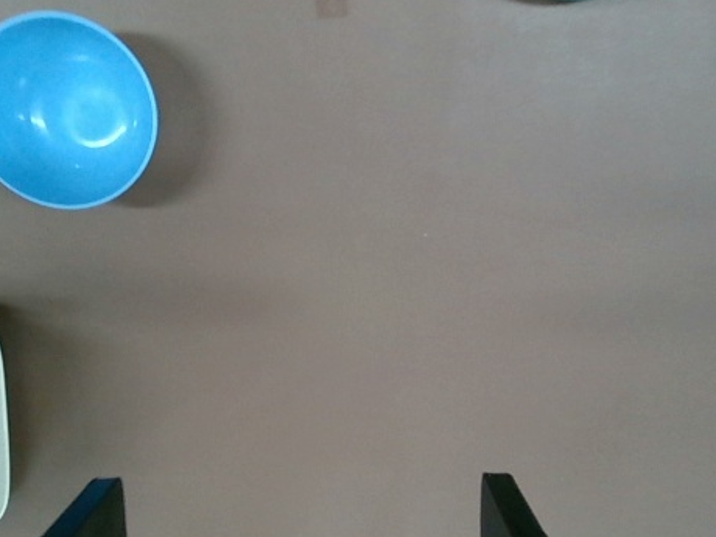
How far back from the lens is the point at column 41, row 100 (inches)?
17.6 inches.
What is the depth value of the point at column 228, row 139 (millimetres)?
474 millimetres.
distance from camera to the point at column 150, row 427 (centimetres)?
54.1 centimetres.
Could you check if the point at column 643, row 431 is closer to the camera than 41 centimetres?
No.
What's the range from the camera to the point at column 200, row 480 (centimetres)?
55.9 centimetres.
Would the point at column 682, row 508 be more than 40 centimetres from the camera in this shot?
Yes.
